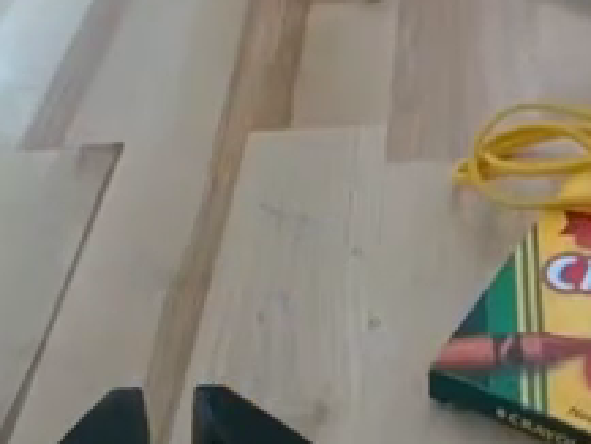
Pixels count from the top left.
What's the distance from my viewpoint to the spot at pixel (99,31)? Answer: About 36 cm.
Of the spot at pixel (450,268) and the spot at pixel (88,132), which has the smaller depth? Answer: The spot at pixel (450,268) is nearer the lens.
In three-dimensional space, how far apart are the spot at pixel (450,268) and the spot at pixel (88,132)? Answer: It's about 14 cm.
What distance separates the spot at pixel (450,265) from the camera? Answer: It's 24 cm away.
